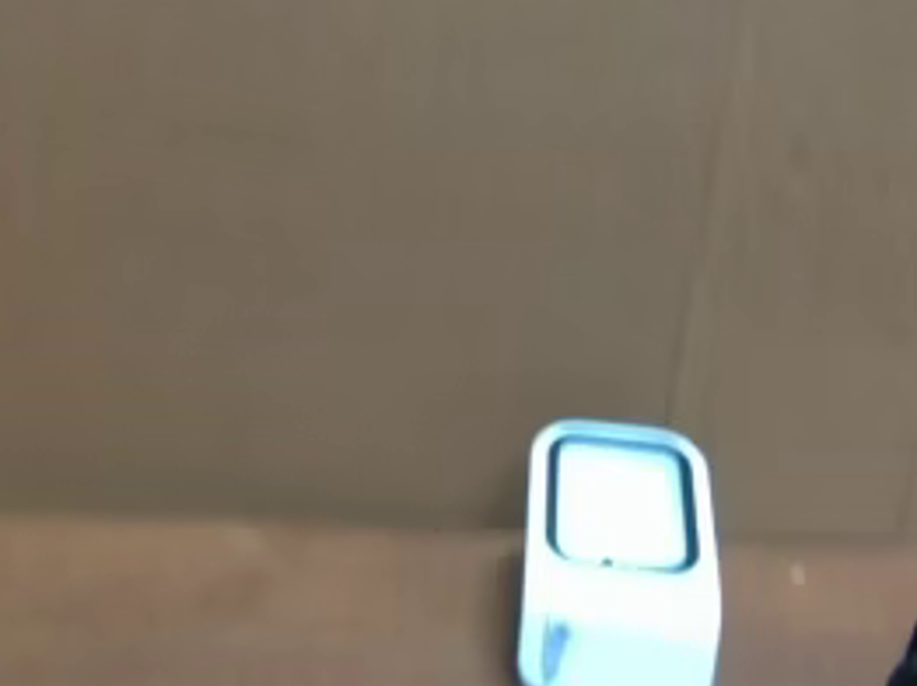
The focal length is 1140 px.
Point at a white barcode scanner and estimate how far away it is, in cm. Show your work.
Location: (621, 540)
Endpoints: (523, 564), (715, 575)
Apparent size = √((715 − 523)² + (575 − 564)²) = 192 px
Actual size ≈ 8.8 cm
Distance = focal length × actual size / apparent size = 1140 × 8.8 / 192 = 52.2 cm
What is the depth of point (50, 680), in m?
0.543
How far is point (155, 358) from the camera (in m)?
0.652
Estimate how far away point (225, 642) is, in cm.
57.2
